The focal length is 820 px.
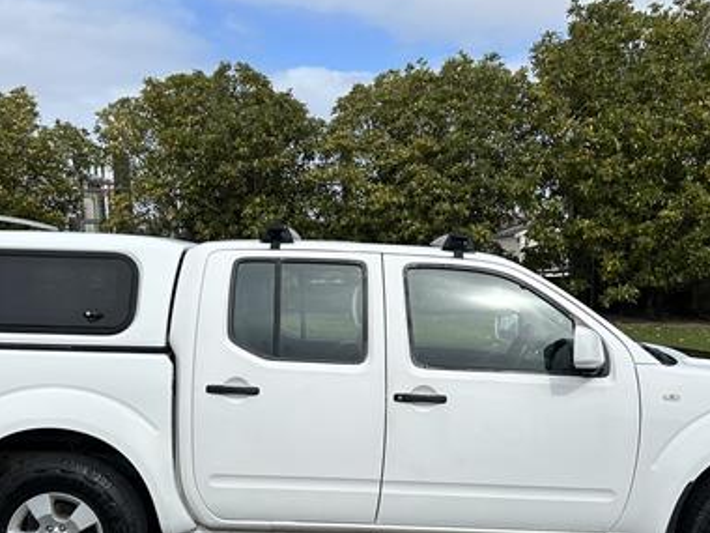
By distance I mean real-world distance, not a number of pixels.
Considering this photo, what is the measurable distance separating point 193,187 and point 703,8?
12065 millimetres

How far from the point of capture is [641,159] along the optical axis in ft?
54.6

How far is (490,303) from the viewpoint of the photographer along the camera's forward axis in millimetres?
4097

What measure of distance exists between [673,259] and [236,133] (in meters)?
9.37

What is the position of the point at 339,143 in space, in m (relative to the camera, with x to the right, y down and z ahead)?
(-0.33, -2.54, 17.26)

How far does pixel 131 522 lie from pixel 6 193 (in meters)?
16.2

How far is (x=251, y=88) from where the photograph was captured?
1776cm

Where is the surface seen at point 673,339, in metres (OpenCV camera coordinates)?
(5.94, 1.37, 15.17)

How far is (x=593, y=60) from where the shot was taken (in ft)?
58.9

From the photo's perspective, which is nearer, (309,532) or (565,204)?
(309,532)

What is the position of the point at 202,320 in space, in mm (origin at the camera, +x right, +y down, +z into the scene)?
(-746, 267, 3988)

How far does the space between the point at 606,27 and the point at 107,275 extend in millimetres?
16738

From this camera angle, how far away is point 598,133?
1693cm

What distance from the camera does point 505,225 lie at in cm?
1743

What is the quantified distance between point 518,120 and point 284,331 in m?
14.2

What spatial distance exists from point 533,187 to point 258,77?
6248 mm

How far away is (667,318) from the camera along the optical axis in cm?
1918

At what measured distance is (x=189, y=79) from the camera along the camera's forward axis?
17906 millimetres

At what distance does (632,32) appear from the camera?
18.2 m

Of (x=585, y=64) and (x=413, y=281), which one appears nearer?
(x=413, y=281)
